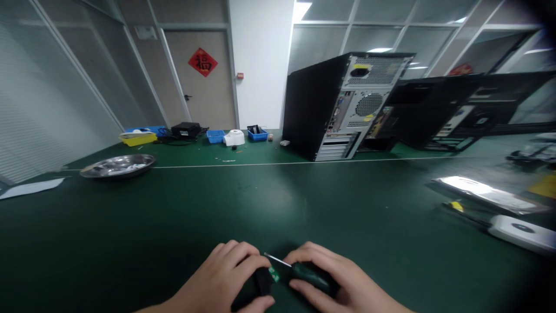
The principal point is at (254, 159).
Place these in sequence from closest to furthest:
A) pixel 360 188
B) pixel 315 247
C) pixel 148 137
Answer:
pixel 315 247 → pixel 360 188 → pixel 148 137

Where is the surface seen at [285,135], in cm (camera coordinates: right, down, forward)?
(18.9, -19.5, 82.8)

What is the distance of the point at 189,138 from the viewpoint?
823mm

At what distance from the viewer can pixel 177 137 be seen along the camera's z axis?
0.82 m

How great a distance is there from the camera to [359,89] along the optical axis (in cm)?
38.1

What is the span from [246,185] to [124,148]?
2.444 ft

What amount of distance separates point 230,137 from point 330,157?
479mm

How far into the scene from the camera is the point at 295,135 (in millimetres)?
770

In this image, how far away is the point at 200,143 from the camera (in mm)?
768

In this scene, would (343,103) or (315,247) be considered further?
(343,103)

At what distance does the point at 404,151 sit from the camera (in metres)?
0.66

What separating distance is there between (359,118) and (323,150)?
0.558 feet

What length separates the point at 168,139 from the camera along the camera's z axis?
2.621 ft

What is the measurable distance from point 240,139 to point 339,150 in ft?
1.50

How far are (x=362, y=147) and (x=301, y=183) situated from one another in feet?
1.53

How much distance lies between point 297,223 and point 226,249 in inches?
5.99

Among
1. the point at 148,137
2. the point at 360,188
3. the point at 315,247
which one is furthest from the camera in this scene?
the point at 148,137

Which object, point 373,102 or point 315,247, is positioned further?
point 373,102

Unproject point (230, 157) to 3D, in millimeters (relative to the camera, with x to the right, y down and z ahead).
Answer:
(-108, -12, 597)

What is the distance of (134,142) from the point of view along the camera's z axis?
0.74 meters

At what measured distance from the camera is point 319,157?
1.757 ft

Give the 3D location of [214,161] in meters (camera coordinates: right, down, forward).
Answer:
(-0.168, 0.009, 0.564)
